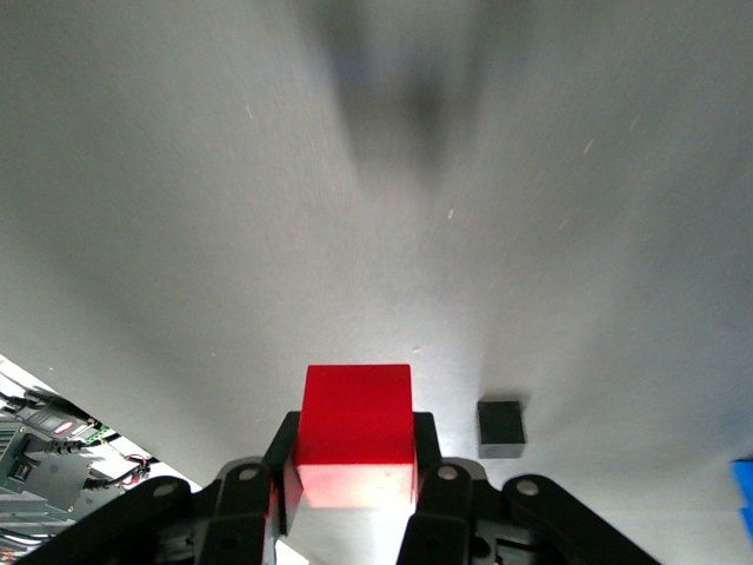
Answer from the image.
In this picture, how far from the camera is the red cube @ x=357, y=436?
13.2 cm
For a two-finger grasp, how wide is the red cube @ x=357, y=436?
3.3 cm
